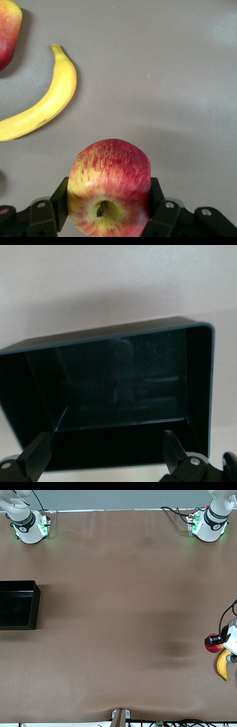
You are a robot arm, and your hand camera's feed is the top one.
[request] how far behind the apple seen at 109,189, depth-wise, is the yellow banana seen at 37,106?
[reply] 178 millimeters.
[request] how far behind pixel 84,157, depth-wise, is pixel 67,150?
[reply] 207 millimeters.
[request] Depth of pixel 187,101 from the viewer?
[reply] 347 millimeters.
